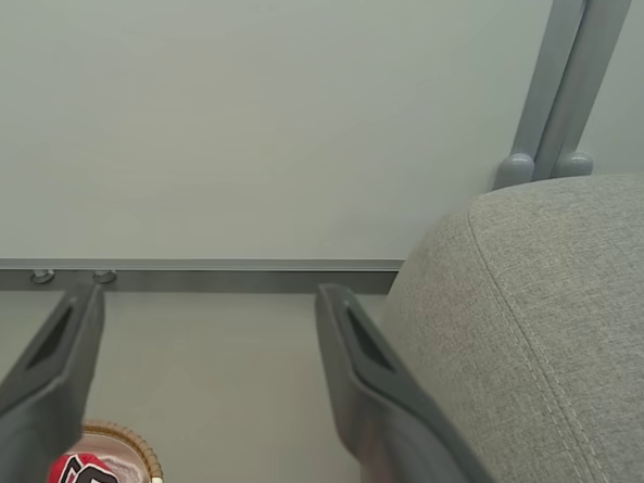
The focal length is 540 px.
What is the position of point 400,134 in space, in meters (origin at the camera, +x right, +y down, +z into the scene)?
(0.088, -0.127, 0.675)

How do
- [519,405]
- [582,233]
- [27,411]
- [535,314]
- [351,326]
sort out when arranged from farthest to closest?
[582,233] → [535,314] → [519,405] → [351,326] → [27,411]

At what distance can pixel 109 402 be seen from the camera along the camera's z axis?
0.624 meters

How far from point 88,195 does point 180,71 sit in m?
0.216

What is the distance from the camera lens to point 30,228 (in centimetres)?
69.3

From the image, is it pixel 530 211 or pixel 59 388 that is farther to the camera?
pixel 530 211

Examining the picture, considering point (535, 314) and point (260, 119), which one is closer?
point (535, 314)

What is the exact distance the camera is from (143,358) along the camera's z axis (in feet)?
2.258

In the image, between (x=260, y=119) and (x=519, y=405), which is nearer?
(x=519, y=405)

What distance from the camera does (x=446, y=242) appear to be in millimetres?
412

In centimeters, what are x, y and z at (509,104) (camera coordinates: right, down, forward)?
(20.5, -15.4, 66.9)

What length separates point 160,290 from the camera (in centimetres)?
80.6

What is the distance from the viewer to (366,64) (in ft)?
2.041

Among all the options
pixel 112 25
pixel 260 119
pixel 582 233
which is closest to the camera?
pixel 582 233

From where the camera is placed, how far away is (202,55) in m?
0.590

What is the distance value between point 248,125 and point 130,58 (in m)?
0.158

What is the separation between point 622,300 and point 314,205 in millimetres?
444

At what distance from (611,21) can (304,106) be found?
0.321 m

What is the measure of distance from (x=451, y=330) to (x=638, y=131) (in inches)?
18.86

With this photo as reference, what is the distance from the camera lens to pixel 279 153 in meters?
0.671

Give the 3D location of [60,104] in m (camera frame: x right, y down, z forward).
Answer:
(-0.313, -0.169, 0.599)

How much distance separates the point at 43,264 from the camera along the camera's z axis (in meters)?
0.731

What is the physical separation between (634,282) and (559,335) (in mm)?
52
